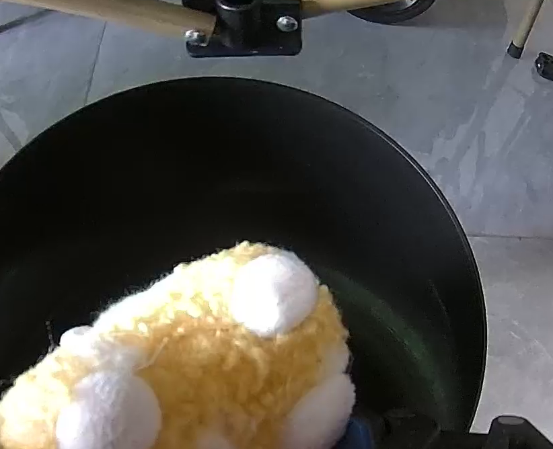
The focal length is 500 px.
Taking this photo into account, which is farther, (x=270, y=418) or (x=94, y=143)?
(x=94, y=143)

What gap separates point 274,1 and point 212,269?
0.440ft

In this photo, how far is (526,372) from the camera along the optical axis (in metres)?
0.455

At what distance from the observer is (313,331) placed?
0.104 m

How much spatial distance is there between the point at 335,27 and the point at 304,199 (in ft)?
1.627

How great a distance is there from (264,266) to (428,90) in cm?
59.8

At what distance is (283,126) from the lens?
24.2cm

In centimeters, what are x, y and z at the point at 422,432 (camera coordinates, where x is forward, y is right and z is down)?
(8.9, 3.0, 3.9)

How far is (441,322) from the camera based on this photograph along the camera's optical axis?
20.5 centimetres

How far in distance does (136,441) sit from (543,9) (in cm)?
100.4

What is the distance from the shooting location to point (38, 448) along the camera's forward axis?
7.0cm

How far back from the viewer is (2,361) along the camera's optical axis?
19.5cm

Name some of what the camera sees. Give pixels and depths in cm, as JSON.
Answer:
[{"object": "grey tiled floor", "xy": [545, 376], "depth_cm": 45.3}, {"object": "round black plastic bin", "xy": [437, 201], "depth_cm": 20.2}]

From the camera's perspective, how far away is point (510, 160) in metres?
0.589

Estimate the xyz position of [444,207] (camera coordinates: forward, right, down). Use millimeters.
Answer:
(199, 70, -8)

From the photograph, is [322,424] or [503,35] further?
[503,35]

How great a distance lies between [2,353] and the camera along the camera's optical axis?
0.645 feet

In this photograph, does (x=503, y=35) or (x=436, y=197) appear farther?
(x=503, y=35)
